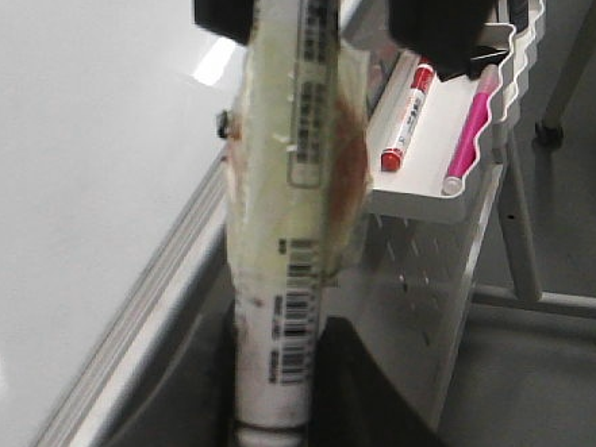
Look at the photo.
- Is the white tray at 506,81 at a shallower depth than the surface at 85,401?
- No
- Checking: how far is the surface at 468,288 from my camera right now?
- 74.0 cm
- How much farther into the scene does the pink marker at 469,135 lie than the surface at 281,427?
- 36.5 cm
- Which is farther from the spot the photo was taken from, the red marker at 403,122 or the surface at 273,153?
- The red marker at 403,122
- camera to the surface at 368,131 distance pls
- 50.0 cm
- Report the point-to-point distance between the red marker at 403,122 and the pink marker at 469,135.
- 5.4 cm
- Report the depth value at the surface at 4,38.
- 24.4 cm
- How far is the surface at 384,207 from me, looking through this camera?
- 47.0 cm
